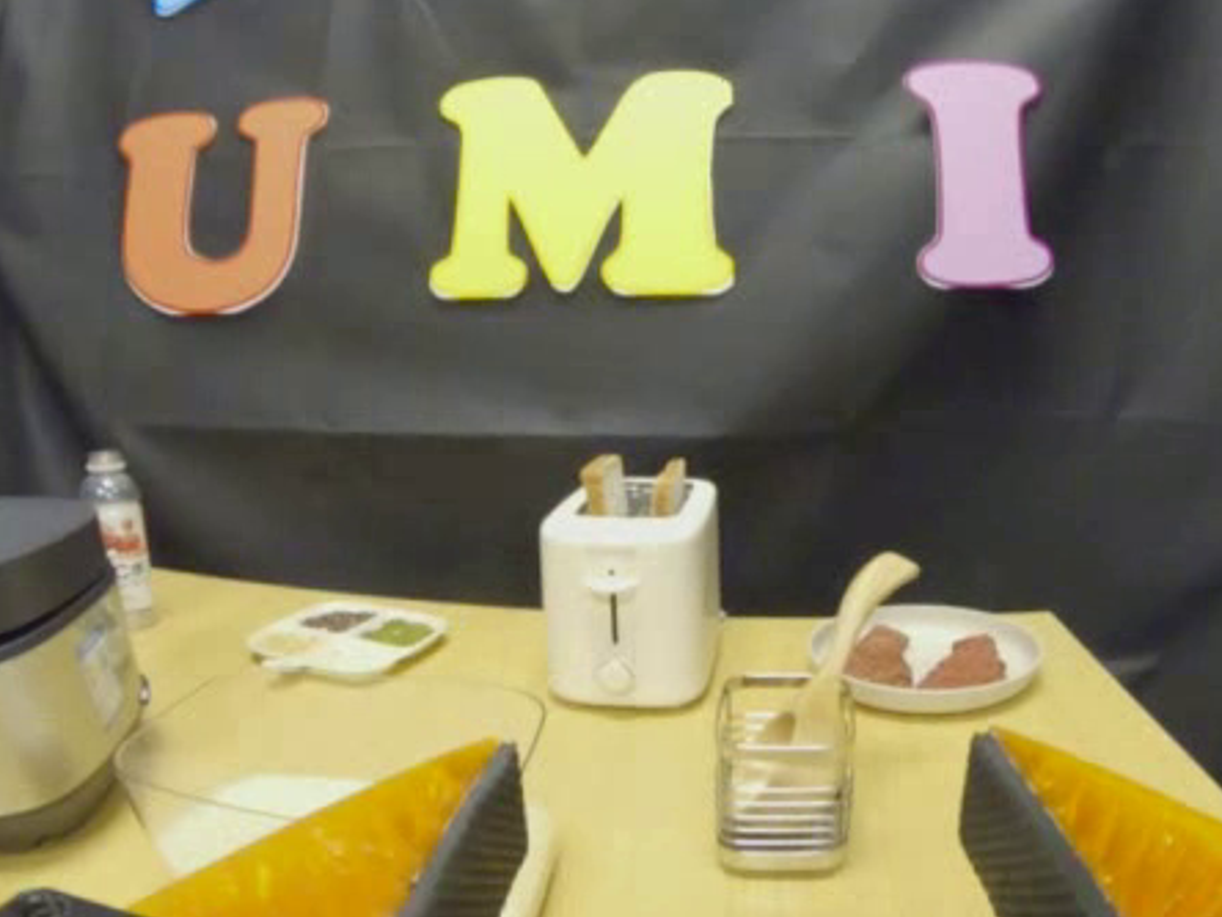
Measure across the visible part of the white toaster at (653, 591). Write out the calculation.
Real span ≈ 12.8 cm
Opposite edges: (544, 596), (718, 589)
Span in the image = sqrt((718 - 544)^2 + (596 - 589)^2) = 174 px
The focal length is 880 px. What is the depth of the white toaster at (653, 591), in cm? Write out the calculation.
Distance = focal length * real span / span in the image = 880 * 12.8 / 174 = 64.7 cm
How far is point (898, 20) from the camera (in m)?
0.930
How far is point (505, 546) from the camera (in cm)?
97.8
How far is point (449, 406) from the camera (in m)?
0.964
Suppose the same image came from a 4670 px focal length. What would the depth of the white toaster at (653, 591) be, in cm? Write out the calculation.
Distance = focal length * real span / span in the image = 4670 * 12.8 / 174 = 343.5 cm
